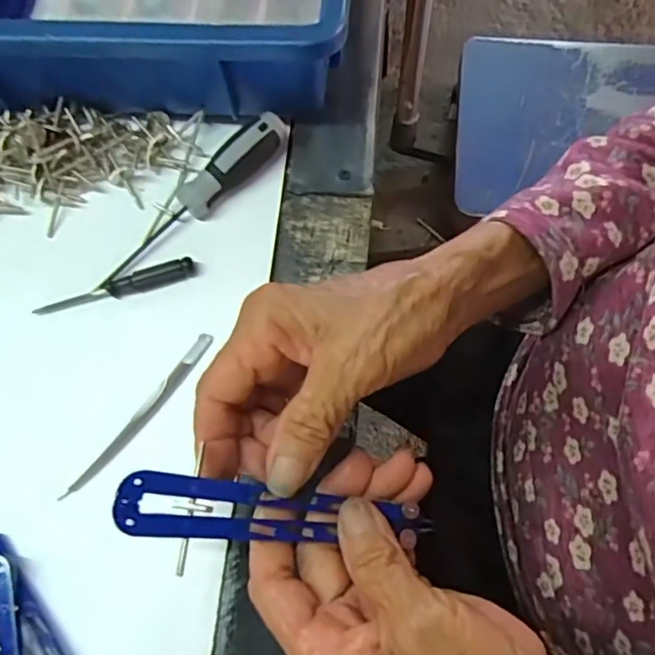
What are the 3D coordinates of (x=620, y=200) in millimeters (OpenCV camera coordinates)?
(133, -58, 267)

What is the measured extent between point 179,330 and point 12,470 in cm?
11.0

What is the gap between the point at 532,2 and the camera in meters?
1.403

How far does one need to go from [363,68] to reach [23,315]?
0.264 m

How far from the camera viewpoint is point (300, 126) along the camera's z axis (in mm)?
376

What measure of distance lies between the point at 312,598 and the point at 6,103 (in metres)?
0.347

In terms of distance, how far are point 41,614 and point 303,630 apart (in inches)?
5.73

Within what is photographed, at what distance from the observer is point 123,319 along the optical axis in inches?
13.11

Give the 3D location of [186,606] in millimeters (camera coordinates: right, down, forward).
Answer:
(-70, 139, 293)

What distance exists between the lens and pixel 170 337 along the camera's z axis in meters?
0.328

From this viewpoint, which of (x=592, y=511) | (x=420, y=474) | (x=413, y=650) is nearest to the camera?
(x=413, y=650)

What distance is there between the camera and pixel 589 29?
4.406 ft

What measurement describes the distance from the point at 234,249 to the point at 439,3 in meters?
1.309

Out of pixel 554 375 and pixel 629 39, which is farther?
pixel 629 39

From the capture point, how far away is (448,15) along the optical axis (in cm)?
139.2

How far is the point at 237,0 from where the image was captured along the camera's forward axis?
0.418 metres

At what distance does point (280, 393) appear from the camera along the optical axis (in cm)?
26.1

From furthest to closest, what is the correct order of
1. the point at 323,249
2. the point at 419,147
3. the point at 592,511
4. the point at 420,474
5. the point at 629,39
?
1. the point at 629,39
2. the point at 419,147
3. the point at 323,249
4. the point at 592,511
5. the point at 420,474

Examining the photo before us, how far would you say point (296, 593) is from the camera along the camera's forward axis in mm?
213

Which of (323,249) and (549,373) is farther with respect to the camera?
(323,249)

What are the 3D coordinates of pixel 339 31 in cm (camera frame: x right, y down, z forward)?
(0.6, -15.4, 30.7)

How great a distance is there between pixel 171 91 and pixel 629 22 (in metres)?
1.369

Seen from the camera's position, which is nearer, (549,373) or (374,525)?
(374,525)
